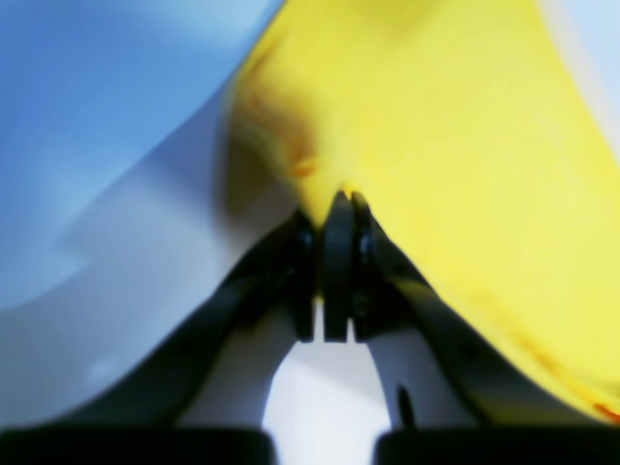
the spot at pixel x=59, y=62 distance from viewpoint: 14.5 centimeters
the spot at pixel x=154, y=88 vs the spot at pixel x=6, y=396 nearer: The spot at pixel x=6, y=396
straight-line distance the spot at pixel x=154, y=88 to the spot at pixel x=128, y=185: 4.5 centimeters
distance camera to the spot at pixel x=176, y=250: 15.7 centimeters
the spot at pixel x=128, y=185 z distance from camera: 15.2 centimeters
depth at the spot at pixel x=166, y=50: 16.3 centimeters
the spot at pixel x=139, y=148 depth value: 15.5 centimeters
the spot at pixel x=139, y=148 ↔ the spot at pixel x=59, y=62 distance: 4.3 centimeters
